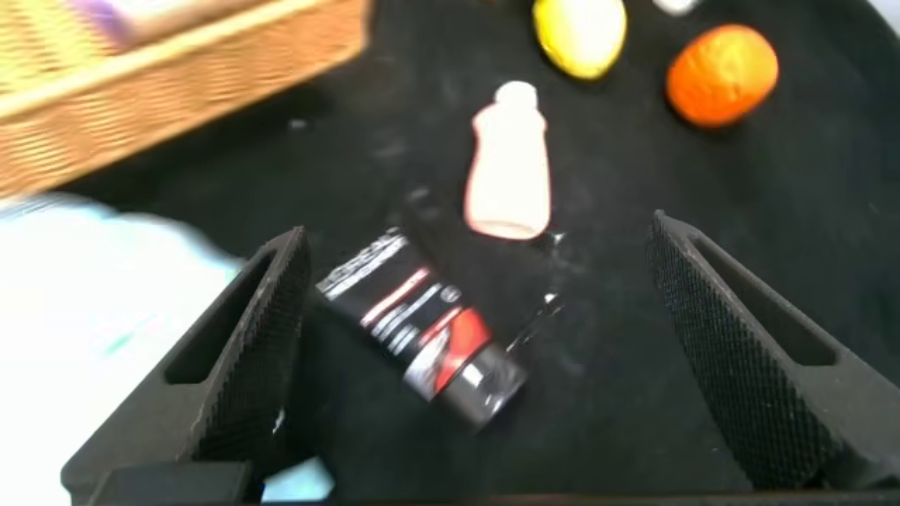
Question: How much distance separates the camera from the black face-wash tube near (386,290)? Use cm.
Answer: approx. 25.2 cm

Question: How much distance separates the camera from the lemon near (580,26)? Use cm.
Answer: approx. 33.7 cm

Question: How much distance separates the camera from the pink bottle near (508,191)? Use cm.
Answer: approx. 28.8 cm

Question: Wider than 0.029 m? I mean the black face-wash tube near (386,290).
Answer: yes

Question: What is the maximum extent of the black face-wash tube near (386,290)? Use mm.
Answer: approx. 116 mm

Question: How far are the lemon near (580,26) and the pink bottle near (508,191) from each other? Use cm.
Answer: approx. 15.2 cm

